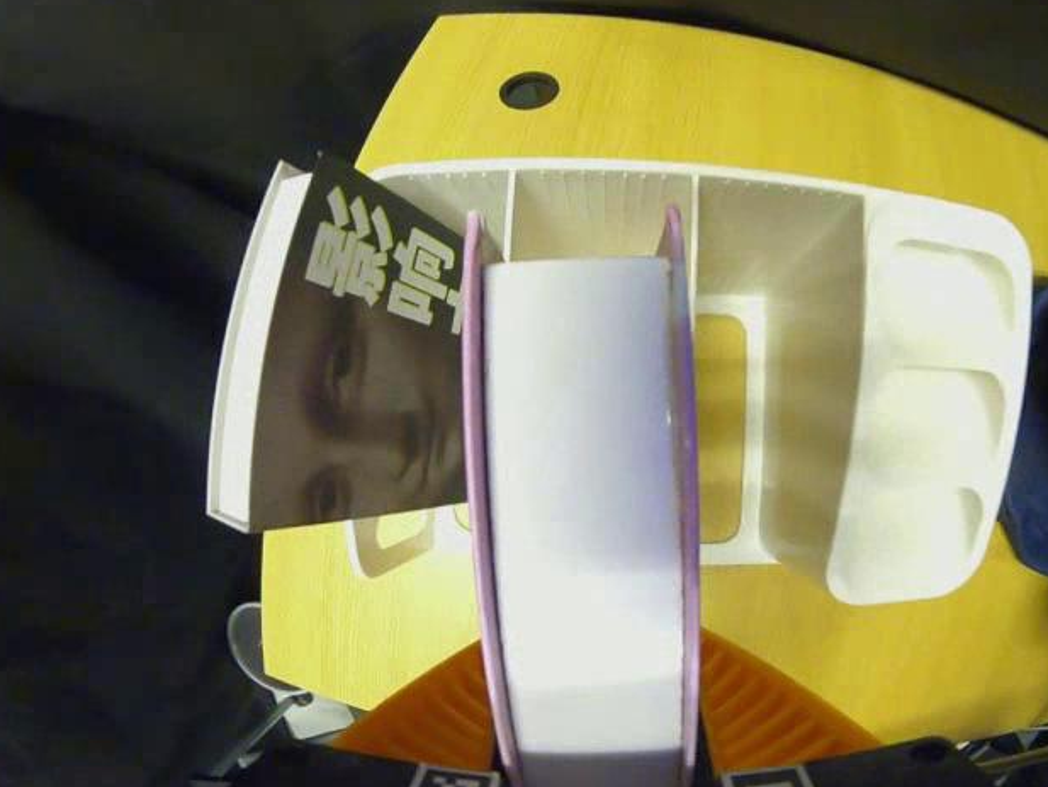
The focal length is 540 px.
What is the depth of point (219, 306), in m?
0.577
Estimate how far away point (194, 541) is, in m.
0.669
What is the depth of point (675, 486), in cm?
9.9
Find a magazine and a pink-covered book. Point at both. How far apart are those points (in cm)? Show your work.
Magazine: at (359, 366), depth ~ 21.2 cm
Pink-covered book: at (585, 536), depth ~ 9.8 cm
Offset in the image plane ~ 11.1 cm
Depth offset = 21.2 - 9.8 = 11.4 cm
Distance = sqrt(offset in the image plane**2 + depth offset**2) = sqrt(11.1**2 + 11.4**2) = 15.9 cm
